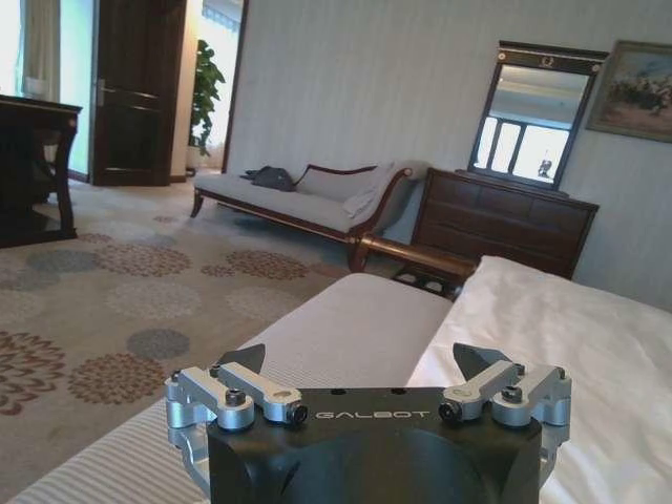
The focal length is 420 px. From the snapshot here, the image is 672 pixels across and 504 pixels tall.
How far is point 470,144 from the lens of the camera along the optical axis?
11.070 feet

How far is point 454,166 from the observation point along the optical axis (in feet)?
11.339

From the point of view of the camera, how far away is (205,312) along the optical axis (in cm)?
204.4

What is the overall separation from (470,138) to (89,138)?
345.6 centimetres

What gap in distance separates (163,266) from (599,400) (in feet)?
7.642

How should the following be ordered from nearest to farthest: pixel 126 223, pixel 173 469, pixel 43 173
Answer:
1. pixel 173 469
2. pixel 43 173
3. pixel 126 223

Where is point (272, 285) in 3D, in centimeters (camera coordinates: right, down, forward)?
(-40.4, 16.5, 256.5)

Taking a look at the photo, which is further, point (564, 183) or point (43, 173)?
point (564, 183)

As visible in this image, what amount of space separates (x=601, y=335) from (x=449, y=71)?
2894mm

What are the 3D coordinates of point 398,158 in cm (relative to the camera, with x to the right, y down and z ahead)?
(52.8, -87.6, 361.5)

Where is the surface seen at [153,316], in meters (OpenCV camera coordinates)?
(-0.849, 0.268, 1.905)

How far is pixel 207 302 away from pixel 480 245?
1972mm

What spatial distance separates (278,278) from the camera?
268.3cm

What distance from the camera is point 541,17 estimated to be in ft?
9.947

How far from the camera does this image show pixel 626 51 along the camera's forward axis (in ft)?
9.448

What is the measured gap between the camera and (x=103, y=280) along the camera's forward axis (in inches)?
84.11

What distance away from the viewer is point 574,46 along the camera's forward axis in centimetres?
299.0

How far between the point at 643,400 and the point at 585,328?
0.320 metres

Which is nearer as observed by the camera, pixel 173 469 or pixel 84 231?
pixel 173 469

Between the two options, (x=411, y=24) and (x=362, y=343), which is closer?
(x=362, y=343)

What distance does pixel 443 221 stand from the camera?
3110mm

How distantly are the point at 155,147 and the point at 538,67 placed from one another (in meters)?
3.767

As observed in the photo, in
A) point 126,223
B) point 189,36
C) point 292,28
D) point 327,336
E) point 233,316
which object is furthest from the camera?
point 189,36
